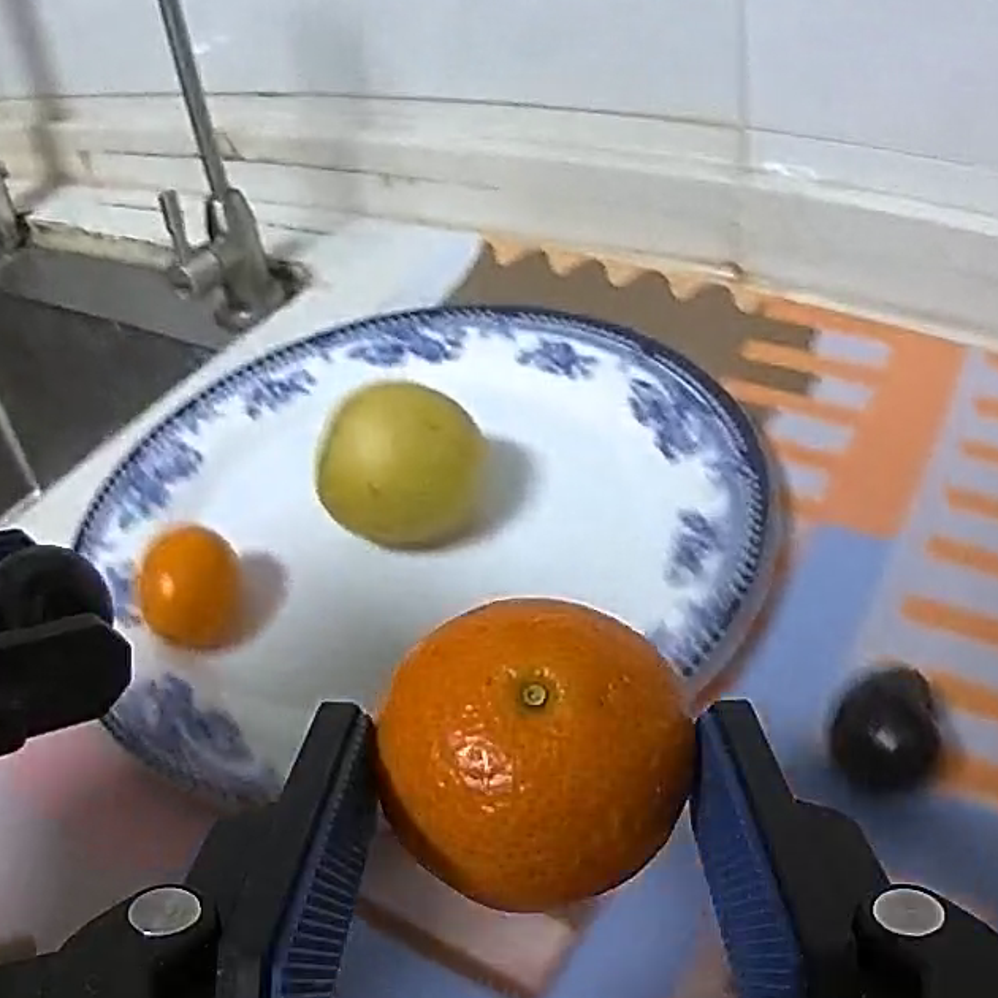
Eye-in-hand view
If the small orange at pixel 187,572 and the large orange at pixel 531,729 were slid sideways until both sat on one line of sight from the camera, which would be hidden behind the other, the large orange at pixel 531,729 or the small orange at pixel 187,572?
The small orange.

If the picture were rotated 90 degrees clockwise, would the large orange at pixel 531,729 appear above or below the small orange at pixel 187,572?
Below.

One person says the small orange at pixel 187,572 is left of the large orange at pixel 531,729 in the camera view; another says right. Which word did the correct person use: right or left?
Left.

